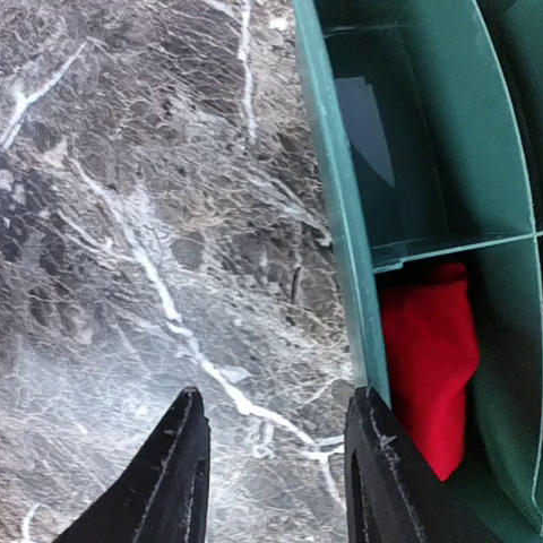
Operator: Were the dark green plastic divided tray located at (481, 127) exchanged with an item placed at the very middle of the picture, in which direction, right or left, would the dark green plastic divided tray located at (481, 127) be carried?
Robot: Left
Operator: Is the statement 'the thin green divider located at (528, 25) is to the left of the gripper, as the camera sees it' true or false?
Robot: False
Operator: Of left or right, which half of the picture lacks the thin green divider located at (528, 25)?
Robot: Left
